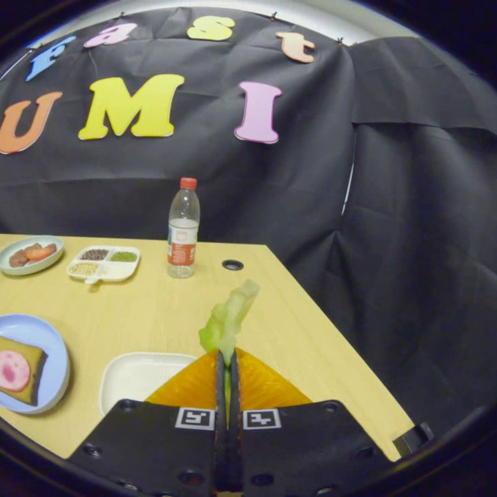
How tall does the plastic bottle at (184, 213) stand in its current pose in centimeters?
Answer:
I'd say 23.6cm.
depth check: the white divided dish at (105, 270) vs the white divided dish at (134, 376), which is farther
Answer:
I think the white divided dish at (105, 270).
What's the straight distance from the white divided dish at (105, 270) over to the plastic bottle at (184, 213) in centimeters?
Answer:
Just about 23.2cm.
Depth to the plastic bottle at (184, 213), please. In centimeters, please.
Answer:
The camera is 43.6cm from the plastic bottle at (184, 213).
